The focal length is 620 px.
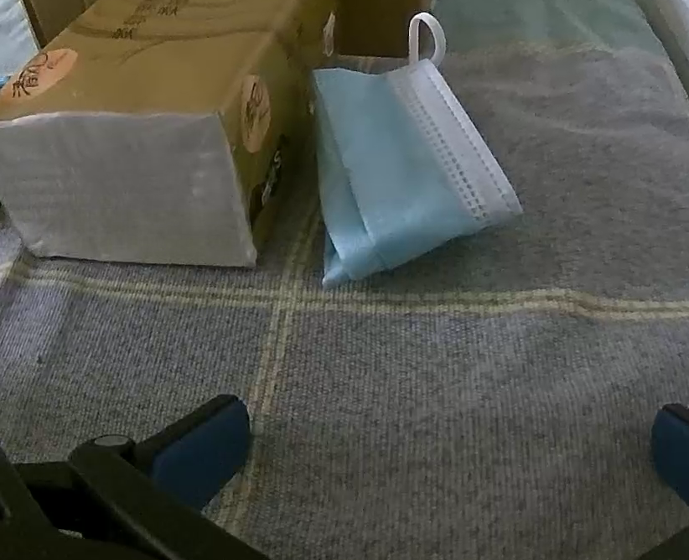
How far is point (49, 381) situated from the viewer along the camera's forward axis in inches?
6.88

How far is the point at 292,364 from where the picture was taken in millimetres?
172

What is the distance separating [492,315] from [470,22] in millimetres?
192

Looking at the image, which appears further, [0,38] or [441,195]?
[0,38]

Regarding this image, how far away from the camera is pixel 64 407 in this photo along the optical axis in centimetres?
16.8

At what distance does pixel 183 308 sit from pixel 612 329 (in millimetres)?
128

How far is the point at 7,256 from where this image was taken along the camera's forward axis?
213 millimetres

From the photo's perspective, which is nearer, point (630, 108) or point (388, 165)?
point (388, 165)

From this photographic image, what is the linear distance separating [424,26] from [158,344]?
5.31 inches

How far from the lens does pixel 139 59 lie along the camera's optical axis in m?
0.178

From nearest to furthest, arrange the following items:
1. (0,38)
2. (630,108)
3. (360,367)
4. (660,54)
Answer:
1. (360,367)
2. (630,108)
3. (660,54)
4. (0,38)

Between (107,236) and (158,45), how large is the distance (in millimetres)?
63

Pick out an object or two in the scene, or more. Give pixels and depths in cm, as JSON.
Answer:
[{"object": "gold tissue pack", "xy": [165, 97], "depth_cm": 16.3}]

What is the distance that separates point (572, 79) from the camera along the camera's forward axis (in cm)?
24.9

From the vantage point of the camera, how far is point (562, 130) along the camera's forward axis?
0.721 feet

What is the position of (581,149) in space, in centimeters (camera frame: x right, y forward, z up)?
(8.5, 21.3, 4.8)

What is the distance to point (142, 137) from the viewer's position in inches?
6.49

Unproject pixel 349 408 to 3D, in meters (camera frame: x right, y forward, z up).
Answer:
(0.001, 0.159, -0.033)
